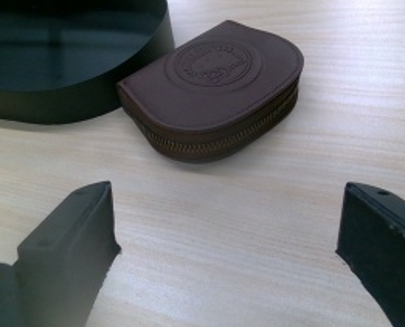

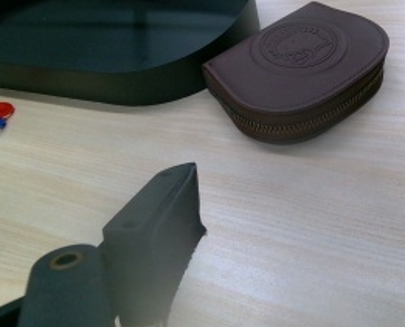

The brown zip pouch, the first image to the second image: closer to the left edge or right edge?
right edge
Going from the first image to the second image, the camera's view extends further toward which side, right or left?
left
